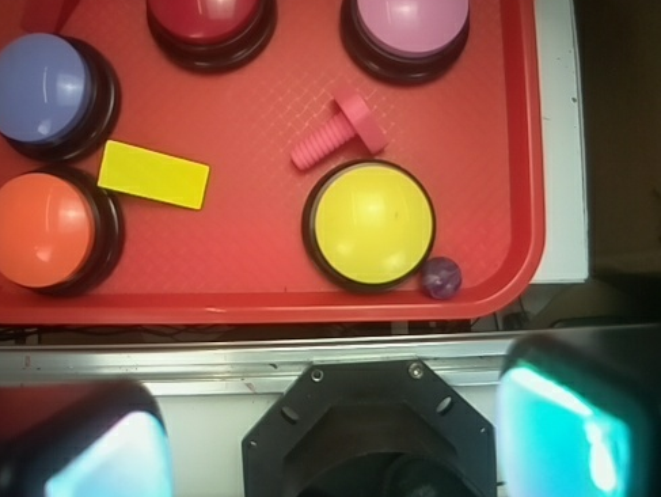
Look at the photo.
line length the yellow button located at 371,222 to the blue button located at 42,88:
214mm
viewer distance to pixel 468,59:
301mm
measured depth of the blue button located at 42,88:
261mm
camera depth of the orange button located at 42,227:
260mm
distance pixel 405,182 to the orange button located at 42,227:
218mm
pixel 285,308 distance to camera:
281mm
sensor-to-yellow button located at 371,222 distance:
264mm
